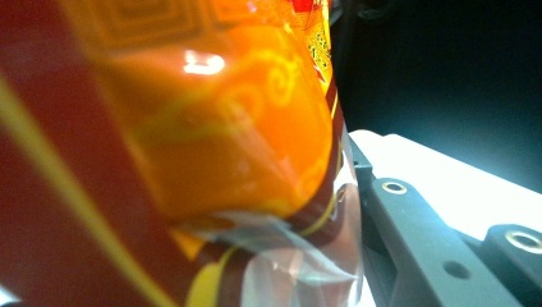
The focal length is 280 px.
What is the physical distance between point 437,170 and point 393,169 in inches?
3.58

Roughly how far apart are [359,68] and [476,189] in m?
0.95

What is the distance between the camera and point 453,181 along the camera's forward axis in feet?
1.61

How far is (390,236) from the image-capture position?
0.214 ft

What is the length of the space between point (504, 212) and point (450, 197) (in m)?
0.07

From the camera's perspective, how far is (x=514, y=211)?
1.398 feet

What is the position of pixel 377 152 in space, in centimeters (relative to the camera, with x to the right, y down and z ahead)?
(21.6, -0.2, 56.0)

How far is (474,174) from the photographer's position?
0.52 m

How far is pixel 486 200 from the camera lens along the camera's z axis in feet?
1.47

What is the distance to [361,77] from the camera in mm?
1306

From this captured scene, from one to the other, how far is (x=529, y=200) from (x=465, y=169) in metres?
0.10

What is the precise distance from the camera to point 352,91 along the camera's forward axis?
4.468 feet

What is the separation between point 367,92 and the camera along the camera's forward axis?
1.28 meters

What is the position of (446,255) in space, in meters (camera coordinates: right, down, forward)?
(0.034, 0.019, 0.053)

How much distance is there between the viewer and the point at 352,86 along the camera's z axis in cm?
135.8

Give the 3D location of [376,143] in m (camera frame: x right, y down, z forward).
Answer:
(0.228, -0.021, 0.601)
